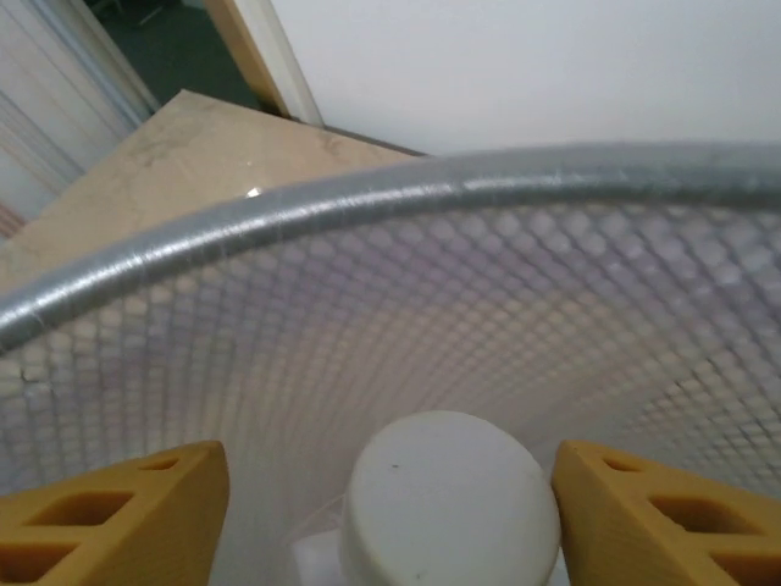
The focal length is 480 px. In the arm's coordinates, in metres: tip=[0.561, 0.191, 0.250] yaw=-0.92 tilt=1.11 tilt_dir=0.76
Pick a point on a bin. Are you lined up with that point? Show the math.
Bin: pixel (367, 197)
Where the gripper would land, going straight down: (391, 463)
Error right in the image ≈ 0.008 m (measured in the arm's xy plane; from this camera angle, the point appears left of the landing spot)
Error up in the image ≈ 0.018 m
Image right, in the arm's axes = (cos(yaw), sin(yaw)) = (cos(-0.92), sin(-0.92)) = (0.606, -0.796)
Image up, in the arm's axes = (-sin(yaw), cos(yaw)) = (0.796, 0.606)
Move = error right × image right + error up × image up = 0.008 × (0.606, -0.796) + 0.018 × (0.796, 0.606) = (0.019, 0.005) m
Target = tip + move = (0.561, 0.191) + (0.019, 0.005) = (0.580, 0.196) m
Length of the move = √(0.019² + 0.005²) = 0.01965 m
Lined up (within 0.02 m)? 0.01965 < 0.02, so yes
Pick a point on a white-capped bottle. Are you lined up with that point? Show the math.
White-capped bottle: pixel (446, 495)
Where the gripper would land, going straight down: (391, 463)
Error right in the image ≈ 0.010 m
Error up in the image ≈ -0.008 m
Image right, in the arm's axes = (cos(yaw), sin(yaw)) = (cos(-0.92), sin(-0.92)) = (0.606, -0.796)
Image up, in the arm's axes = (-sin(yaw), cos(yaw)) = (0.796, 0.606)
Move = error right × image right + error up × image up = 0.010 × (0.606, -0.796) + (-0.008) × (0.796, 0.606) = (0.000, -0.013) m
Target = tip + move = (0.561, 0.191) + (0.000, -0.013) = (0.561, 0.178) m
Length of the move = √(0.000² + (-0.013)²) = 0.013 m
Lined up (within 0.02 m)? 0.013 < 0.02, so yes
